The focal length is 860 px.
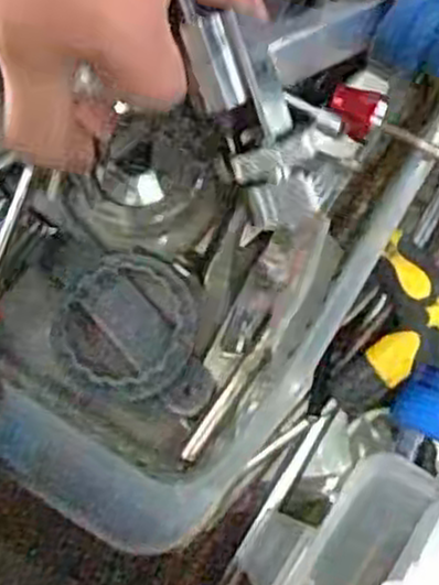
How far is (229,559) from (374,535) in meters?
0.06

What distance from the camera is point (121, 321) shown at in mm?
332

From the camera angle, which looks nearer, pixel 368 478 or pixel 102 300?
pixel 368 478

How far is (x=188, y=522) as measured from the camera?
11.67 inches

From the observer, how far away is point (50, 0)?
8.33 inches

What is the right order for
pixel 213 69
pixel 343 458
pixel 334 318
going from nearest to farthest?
pixel 213 69 → pixel 334 318 → pixel 343 458

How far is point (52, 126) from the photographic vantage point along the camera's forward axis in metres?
0.25

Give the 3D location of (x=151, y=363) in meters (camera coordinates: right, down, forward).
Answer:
(-0.025, 0.025, 0.330)

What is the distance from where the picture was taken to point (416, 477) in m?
0.28

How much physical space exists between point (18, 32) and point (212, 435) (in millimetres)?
164

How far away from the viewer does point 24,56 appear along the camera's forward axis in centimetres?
22.6

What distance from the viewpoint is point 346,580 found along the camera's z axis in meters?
0.28

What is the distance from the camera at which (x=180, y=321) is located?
1.090 ft

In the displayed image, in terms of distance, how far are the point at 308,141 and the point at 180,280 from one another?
87mm

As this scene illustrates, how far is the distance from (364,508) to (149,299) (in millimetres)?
109

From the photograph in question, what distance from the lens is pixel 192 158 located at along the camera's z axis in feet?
1.09

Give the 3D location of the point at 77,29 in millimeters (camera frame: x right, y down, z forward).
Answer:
(-36, -67, 217)

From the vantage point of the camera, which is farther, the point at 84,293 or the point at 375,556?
the point at 84,293

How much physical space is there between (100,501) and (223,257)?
95 mm

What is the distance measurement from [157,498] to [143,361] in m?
0.05

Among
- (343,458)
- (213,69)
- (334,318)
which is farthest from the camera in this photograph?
(343,458)

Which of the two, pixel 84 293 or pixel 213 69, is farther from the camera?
pixel 84 293

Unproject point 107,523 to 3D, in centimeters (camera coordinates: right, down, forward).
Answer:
(-3.6, 7.4, 30.1)
